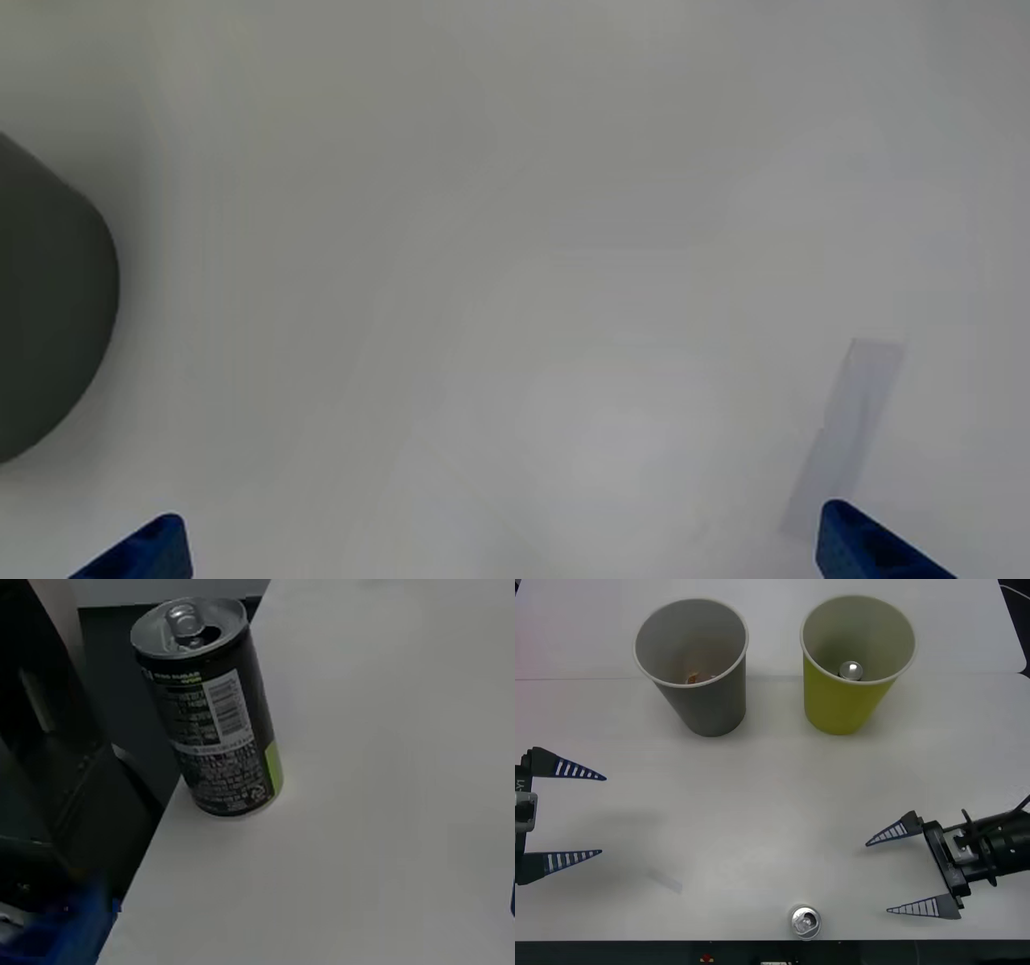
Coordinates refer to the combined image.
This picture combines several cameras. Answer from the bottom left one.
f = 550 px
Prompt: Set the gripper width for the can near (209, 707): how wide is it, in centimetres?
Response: Roughly 4.9 centimetres

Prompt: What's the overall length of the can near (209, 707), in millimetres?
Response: Roughly 109 millimetres

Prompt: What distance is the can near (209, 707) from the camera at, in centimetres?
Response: Roughly 23.7 centimetres

